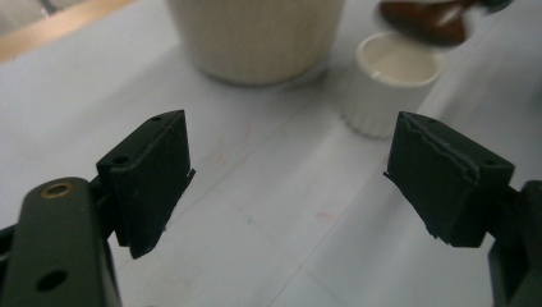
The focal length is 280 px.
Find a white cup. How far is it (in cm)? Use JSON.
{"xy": [395, 68], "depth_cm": 24.8}
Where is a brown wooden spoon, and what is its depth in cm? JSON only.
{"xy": [430, 22], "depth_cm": 17.0}
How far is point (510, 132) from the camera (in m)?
0.256
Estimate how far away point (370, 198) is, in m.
0.222
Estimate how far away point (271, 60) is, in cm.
24.5
